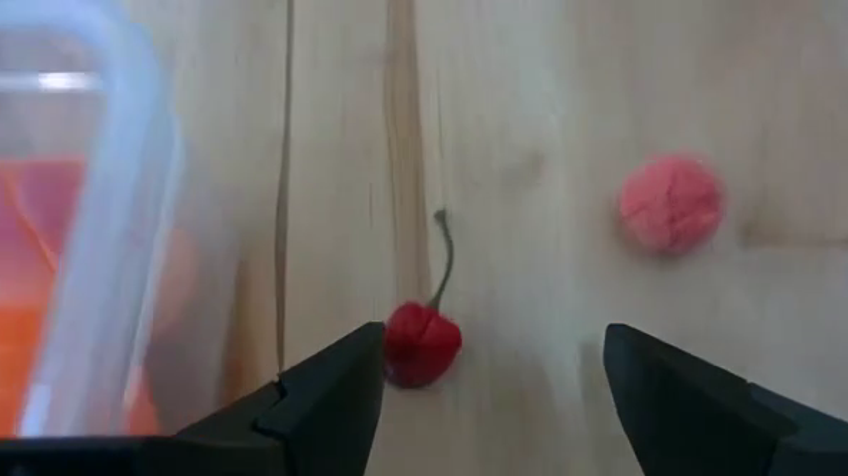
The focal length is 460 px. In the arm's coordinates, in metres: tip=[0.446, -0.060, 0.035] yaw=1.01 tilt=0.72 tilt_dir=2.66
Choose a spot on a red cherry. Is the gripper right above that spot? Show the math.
Red cherry: at (421, 343)
Spot straight below the gripper: (496, 361)
Offset right in the image ≈ -0.019 m
Offset up in the image ≈ 0.002 m
Image right, in the arm's axes = (cos(yaw), sin(yaw)) = (cos(1.01), sin(1.01)) = (0.532, 0.847)
Image up, in the arm's axes = (-sin(yaw), cos(yaw)) = (-0.847, 0.532)
Move = offset right × image right + offset up × image up = -0.019 × (0.532, 0.847) + 0.002 × (-0.847, 0.532) = (-0.012, -0.015) m
Goal = tip + move = (0.446, -0.060) + (-0.012, -0.015) = (0.434, -0.075) m
Length of the move = √((-0.012)² + (-0.015)²) = 0.019 m
Lined up (within 0.02 m)? 0.019 < 0.02, so yes
